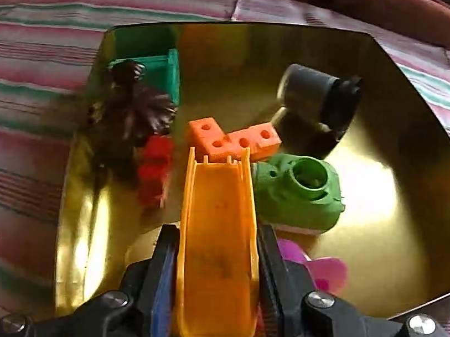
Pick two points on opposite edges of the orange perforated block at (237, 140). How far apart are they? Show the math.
Actual size ≈ 6.8 cm
Edges: (187, 140), (279, 140)
Size in pixels = 279 − 187 = 92 px
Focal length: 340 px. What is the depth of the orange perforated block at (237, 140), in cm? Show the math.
Distance = focal length × actual size ÷ size in pixels = 340 × 6.8 ÷ 92 = 25.1 cm
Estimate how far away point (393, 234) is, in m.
0.23
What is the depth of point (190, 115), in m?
0.30
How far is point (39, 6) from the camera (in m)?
0.43
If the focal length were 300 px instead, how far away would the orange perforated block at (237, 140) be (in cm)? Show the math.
Distance = focal length × actual size ÷ size in pixels = 300 × 6.8 ÷ 92 = 22.2 cm
